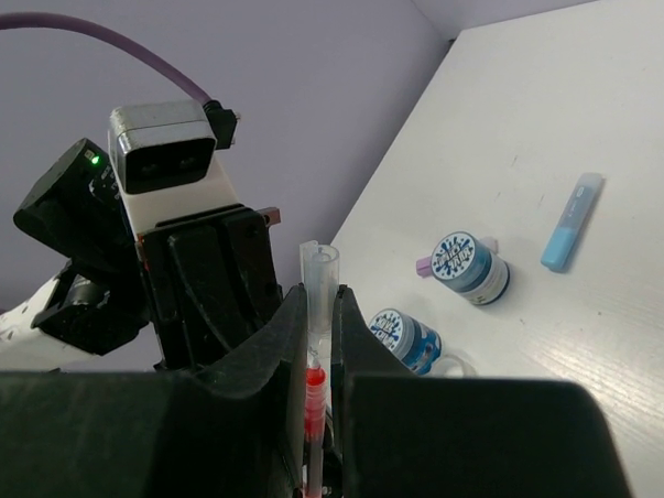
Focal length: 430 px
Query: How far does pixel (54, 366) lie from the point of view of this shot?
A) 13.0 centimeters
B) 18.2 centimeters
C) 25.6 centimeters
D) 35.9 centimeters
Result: D)
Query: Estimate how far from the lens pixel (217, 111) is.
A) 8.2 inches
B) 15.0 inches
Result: A)
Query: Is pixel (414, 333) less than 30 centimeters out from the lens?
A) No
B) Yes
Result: A)
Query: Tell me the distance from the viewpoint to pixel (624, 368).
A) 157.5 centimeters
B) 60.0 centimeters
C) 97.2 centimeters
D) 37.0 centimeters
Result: D)
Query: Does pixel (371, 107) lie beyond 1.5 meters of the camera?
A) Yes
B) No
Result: B)
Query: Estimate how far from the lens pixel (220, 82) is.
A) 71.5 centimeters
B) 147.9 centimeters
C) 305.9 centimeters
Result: A)
